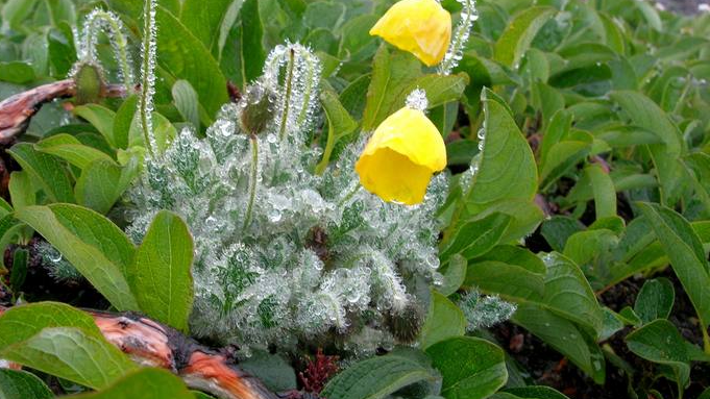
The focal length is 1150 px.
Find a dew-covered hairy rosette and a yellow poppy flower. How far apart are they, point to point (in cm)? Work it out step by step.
Dew-covered hairy rosette: at (309, 198), depth: about 33.0 cm
Yellow poppy flower: at (401, 157), depth: about 31.0 cm
Offset in the image plane: about 2.7 cm
Depth offset = 33.0 - 31.0 = 2.0 cm
Total distance = sqrt(offset in the image plane^2 + depth offset^2) = sqrt(2.7^2 + 2.0^2) = 3.4 cm
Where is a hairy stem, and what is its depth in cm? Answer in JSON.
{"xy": [148, 57], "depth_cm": 32.8}
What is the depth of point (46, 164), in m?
0.341
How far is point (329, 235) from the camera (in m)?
0.336
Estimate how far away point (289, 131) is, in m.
0.352
